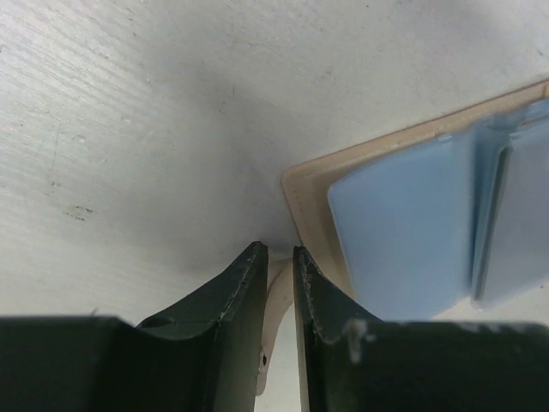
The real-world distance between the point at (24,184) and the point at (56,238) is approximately 2 centimetres.
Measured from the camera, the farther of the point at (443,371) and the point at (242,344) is the point at (242,344).
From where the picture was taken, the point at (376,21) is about 11 centimetres away.
